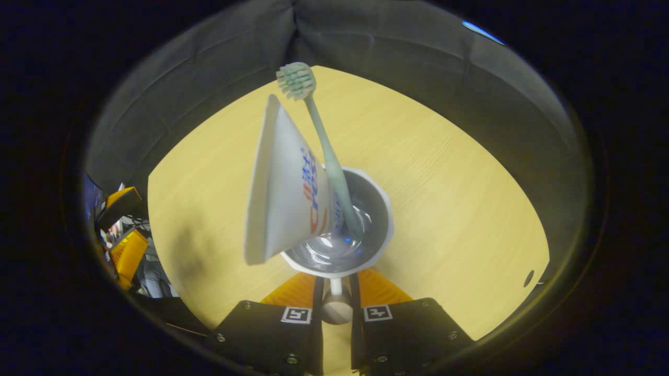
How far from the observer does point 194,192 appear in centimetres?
26.2

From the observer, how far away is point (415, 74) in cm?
28.5

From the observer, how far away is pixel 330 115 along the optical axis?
1.043ft

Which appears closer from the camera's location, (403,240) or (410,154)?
(403,240)

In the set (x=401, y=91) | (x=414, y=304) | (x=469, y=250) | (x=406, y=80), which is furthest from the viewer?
(x=401, y=91)

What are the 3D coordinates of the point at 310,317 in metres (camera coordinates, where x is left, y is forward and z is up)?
(0.012, 0.060, -0.070)

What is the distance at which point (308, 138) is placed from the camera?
0.29 meters

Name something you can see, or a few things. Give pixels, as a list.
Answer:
- cup (373, 209)

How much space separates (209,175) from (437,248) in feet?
1.43

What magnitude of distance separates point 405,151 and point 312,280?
0.26m

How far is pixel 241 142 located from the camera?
0.30 m

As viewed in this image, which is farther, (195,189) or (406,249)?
(195,189)

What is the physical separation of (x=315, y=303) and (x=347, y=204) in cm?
7.9

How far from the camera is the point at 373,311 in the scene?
0.06 metres

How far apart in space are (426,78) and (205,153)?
0.57 m

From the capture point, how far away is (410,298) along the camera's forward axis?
0.247ft

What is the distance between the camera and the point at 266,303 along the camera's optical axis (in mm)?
73

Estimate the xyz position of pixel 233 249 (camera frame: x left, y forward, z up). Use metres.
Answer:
(0.163, 0.217, -0.104)
